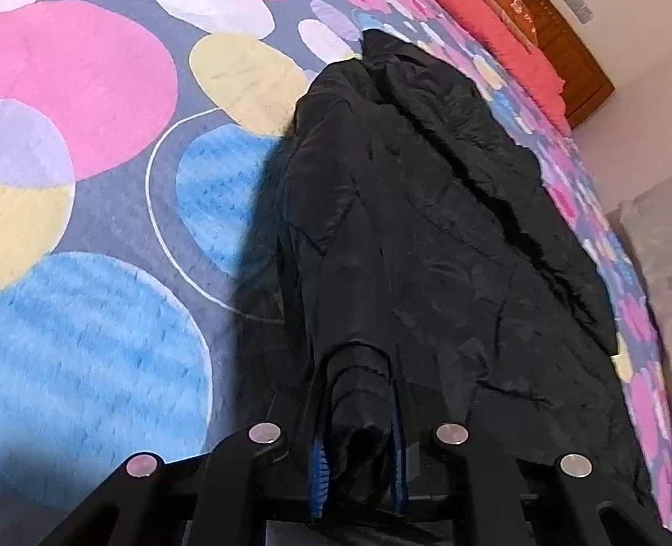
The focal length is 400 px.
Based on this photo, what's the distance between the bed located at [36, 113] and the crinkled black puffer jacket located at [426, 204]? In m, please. 0.266 m
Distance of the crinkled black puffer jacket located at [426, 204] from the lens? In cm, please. 29.6 cm
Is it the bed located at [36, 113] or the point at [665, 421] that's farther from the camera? the point at [665, 421]
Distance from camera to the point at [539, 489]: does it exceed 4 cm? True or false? true
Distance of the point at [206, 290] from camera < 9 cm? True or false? false
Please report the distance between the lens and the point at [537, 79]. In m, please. 1.290 m
